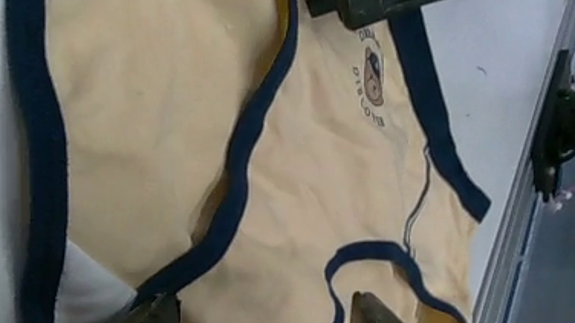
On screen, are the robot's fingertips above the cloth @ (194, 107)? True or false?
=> False.
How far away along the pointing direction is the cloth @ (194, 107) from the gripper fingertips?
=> The cloth @ (194, 107) is 4.4 centimetres ahead.
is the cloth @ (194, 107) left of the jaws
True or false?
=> True
